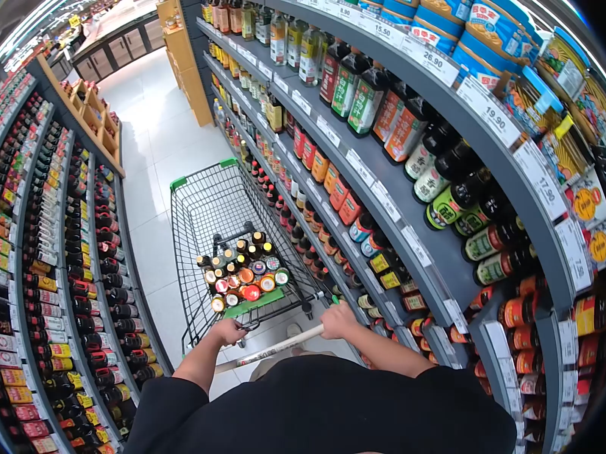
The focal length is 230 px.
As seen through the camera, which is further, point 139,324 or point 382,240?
point 139,324

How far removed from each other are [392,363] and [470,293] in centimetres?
27.3

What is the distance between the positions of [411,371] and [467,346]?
0.311m

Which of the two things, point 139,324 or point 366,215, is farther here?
point 139,324

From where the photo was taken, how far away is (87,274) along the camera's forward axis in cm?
92.9

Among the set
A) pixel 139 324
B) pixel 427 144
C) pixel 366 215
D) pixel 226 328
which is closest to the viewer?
pixel 427 144

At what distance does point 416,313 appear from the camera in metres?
0.742

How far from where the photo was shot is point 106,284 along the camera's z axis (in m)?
1.109

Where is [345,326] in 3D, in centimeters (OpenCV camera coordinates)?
(11.7, 26.9, 58.6)

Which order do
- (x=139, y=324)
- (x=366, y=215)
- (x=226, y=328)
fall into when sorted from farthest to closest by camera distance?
(x=139, y=324)
(x=366, y=215)
(x=226, y=328)

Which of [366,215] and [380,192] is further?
[366,215]

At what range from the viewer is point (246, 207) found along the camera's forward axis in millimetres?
1289

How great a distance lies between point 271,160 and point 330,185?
0.564m

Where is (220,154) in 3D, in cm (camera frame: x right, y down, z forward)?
(-83.3, -74.7, 219.7)

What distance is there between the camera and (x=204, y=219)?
123.5 cm

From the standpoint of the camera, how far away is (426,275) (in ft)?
1.548

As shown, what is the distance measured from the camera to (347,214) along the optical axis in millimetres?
797

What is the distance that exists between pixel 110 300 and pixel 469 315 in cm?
186.2

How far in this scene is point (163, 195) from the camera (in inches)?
71.88

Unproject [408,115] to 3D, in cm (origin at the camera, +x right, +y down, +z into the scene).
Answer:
(24.0, -24.5, 43.9)

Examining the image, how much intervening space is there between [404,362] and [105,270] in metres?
1.715

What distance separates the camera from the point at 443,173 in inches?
16.89

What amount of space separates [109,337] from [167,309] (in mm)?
646
